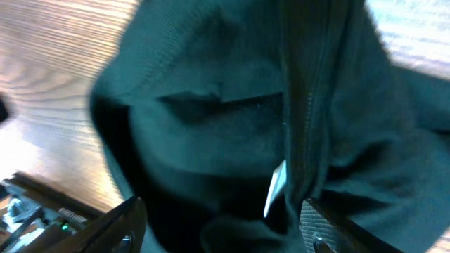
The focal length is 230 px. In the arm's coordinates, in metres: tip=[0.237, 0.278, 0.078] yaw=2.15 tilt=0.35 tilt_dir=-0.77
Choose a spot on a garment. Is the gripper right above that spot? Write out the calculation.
Garment: pixel (246, 83)
Spot straight below the gripper: (242, 165)
Error right in the picture ~ -0.003 m
Error up in the picture ~ 0.040 m
Picture right, in the arm's axes = (cos(yaw), sin(yaw)) = (cos(2.15), sin(2.15)) = (-0.547, 0.837)
Picture up, in the arm's axes = (-sin(yaw), cos(yaw)) = (-0.837, -0.547)
Move = error right * picture right + error up * picture up = -0.003 * (-0.547, 0.837) + 0.040 * (-0.837, -0.547) = (-0.032, -0.024) m
Goal = tip + move = (0.237, 0.278) + (-0.032, -0.024) = (0.205, 0.254) m
Length of the move = sqrt((-0.032)**2 + (-0.024)**2) = 0.040 m
Lined up (within 0.02 m)? 0.040 >= 0.02, so no
